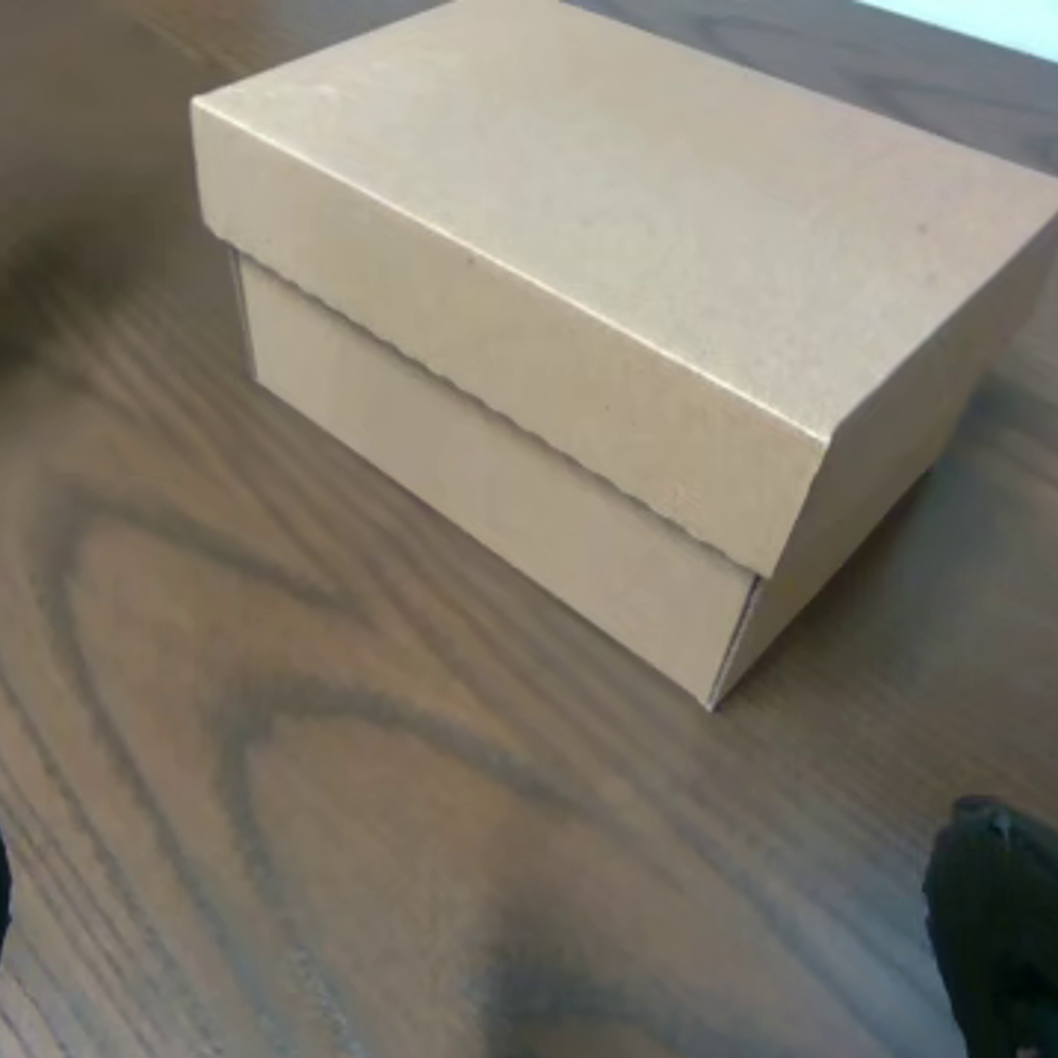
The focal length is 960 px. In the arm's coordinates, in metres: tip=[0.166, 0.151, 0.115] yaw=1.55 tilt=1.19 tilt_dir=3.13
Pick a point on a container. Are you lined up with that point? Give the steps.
Container: pixel (613, 267)
Spot straight below the gripper: below the picture
Gap right in the picture: about 0.033 m
Gap up in the picture: about 0.146 m
Picture right, in the arm's axes = (cos(yaw), sin(yaw)) = (cos(1.55), sin(1.55)) = (0.021, 1.000)
Picture up, in the arm's axes = (-sin(yaw), cos(yaw)) = (-1.000, 0.021)
Move = gap right * picture right + gap up * picture up = 0.033 * (0.021, 1.000) + 0.146 * (-1.000, 0.021) = (-0.145, 0.036) m
Target = tip + move = (0.166, 0.151) + (-0.145, 0.036) = (0.021, 0.187) m
Length of the move = sqrt((-0.145)^2 + 0.036^2) = 0.149 m
Lined up (within 0.02 m)? 0.149 >= 0.02, so no
